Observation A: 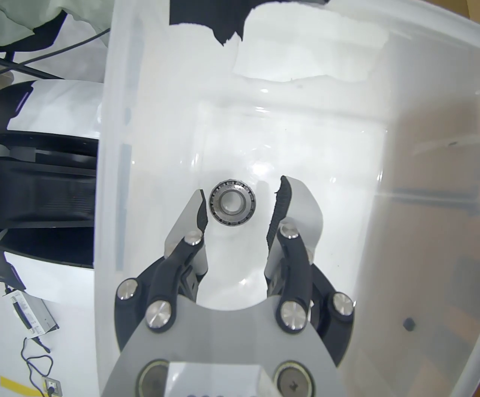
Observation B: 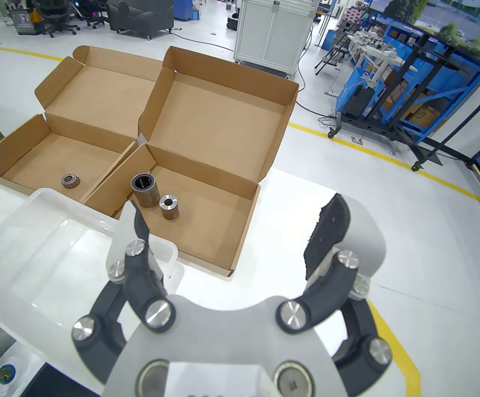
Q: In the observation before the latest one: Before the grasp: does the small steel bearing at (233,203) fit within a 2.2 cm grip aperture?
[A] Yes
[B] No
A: [B] No
